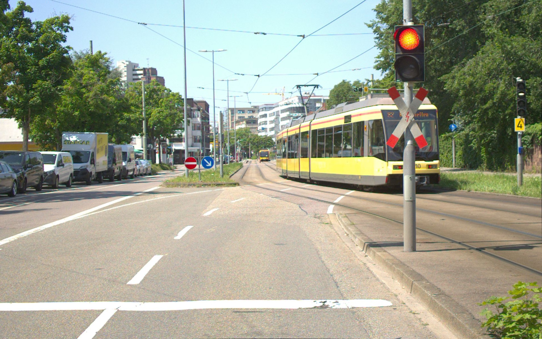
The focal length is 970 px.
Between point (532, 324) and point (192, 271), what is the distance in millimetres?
6231

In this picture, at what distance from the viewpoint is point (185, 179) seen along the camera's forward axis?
150 feet

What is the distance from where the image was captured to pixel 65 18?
182 ft

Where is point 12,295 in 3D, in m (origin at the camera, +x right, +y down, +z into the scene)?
(-2.76, 1.38, 10.41)

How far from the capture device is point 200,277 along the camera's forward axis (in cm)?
1169

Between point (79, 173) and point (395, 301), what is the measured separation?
4419 centimetres

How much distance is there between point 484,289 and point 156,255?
5.86 metres

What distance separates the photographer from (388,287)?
10714 millimetres

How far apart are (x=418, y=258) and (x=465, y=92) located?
41261 mm

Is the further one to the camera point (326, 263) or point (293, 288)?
point (326, 263)

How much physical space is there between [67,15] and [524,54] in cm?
2562

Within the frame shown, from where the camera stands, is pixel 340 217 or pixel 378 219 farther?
pixel 340 217

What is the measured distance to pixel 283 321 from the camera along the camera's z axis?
8.65 metres

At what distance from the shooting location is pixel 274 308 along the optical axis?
30.6 feet

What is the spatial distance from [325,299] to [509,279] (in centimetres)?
199

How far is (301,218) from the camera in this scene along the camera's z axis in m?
21.3

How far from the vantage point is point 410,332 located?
8075 millimetres

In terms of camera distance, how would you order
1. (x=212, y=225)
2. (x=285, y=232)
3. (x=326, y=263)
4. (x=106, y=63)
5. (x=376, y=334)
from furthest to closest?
(x=106, y=63), (x=212, y=225), (x=285, y=232), (x=326, y=263), (x=376, y=334)

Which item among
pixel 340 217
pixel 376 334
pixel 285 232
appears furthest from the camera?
pixel 340 217

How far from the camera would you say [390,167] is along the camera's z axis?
32380mm

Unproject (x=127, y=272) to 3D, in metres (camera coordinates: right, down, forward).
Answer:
(-1.80, 1.34, 12.22)

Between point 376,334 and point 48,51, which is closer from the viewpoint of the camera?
point 376,334

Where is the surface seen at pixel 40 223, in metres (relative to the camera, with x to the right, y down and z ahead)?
(-5.01, 1.25, 21.16)
